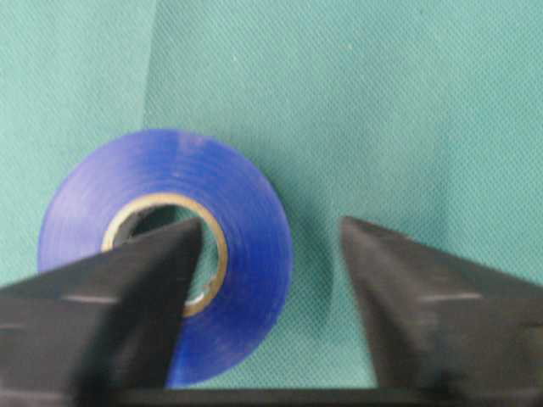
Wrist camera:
Tell which is farther away: the spot at pixel [225, 182] or the spot at pixel [386, 292].

The spot at pixel [225, 182], it's more distant.

What is the direct line distance between the spot at pixel [203, 108] and the spot at pixel [514, 189]?

That's roughly 10.2 centimetres.

At what distance from the camera does the spot at pixel [203, 108] appear?

It's roughly 17.8 centimetres from the lens.

How far does the spot at pixel [514, 189] lie from the point of view of this shot?

Somewhere near 17.4 centimetres.

At what distance from the camera does the spot at pixel [351, 269] appear?

Roughly 14.0 centimetres from the viewpoint.

Tell me how far it is between the spot at pixel [50, 175] and the spot at pixel [386, 292].

roughly 12.1 centimetres

What distance is the spot at pixel [63, 331] from the camera at?

Looks like 8.0 centimetres.

Estimate depth: the spot at pixel [50, 175].

Roughly 18.0 centimetres from the viewpoint.

